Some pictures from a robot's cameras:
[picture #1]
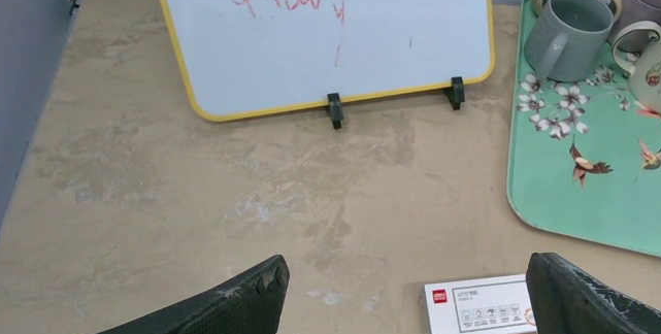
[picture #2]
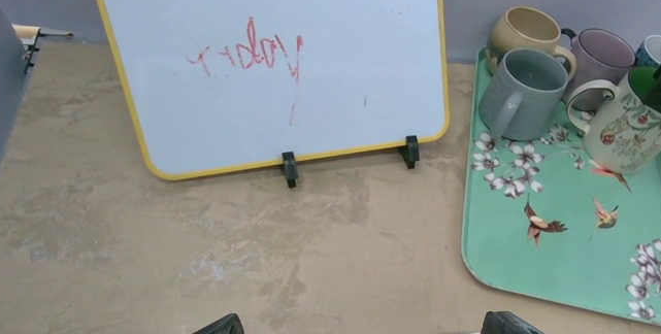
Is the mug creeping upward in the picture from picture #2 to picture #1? Yes.
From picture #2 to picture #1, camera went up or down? Down.
